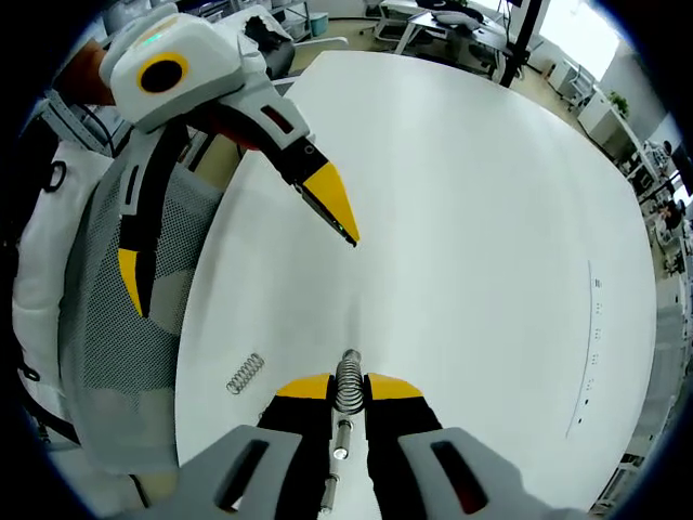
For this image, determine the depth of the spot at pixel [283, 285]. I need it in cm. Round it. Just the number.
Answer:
23
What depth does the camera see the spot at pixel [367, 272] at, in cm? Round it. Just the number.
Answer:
23
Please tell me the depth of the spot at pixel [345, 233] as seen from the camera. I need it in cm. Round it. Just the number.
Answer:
13
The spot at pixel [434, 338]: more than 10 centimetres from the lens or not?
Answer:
yes
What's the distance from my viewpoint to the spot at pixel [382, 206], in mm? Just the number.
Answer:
246
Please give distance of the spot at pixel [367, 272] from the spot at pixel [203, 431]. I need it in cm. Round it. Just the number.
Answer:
28
